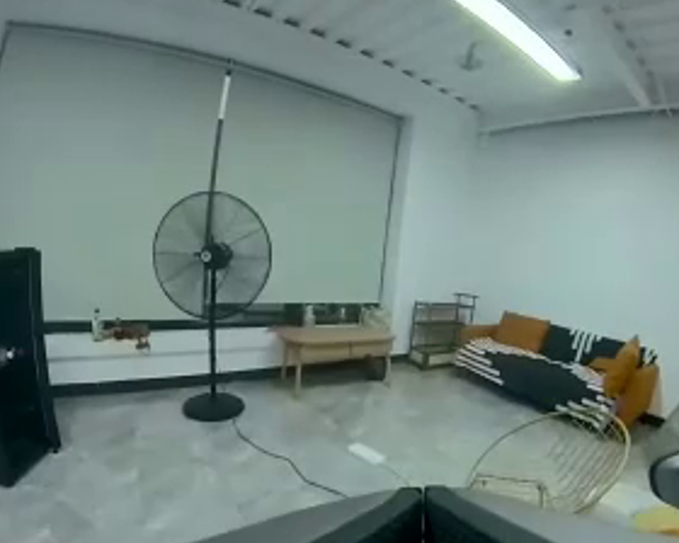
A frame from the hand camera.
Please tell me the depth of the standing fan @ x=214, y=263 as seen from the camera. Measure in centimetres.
231
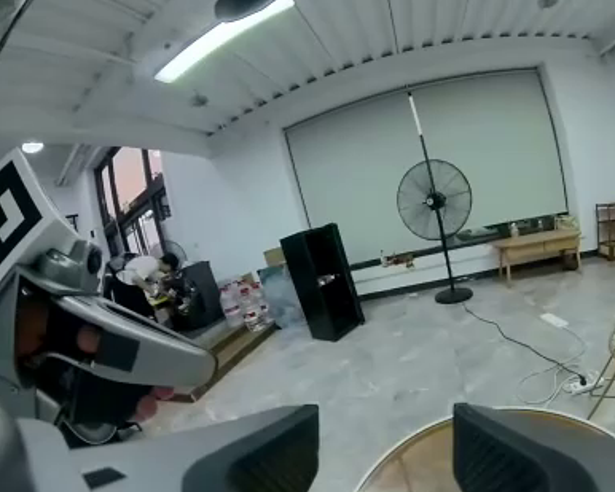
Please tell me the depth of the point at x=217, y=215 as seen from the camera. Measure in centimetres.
397
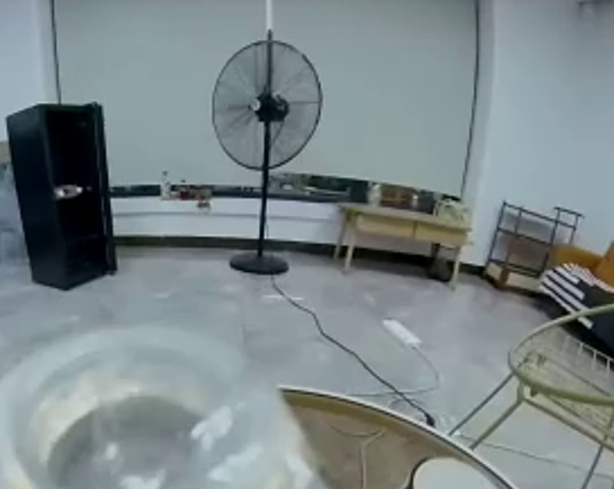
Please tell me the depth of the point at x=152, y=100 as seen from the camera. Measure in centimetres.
270
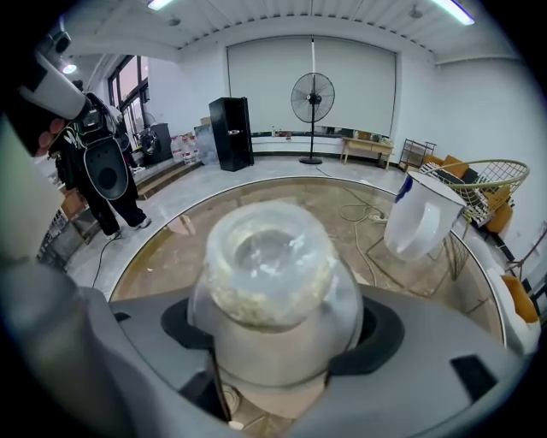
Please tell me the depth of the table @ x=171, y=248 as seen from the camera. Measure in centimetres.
19
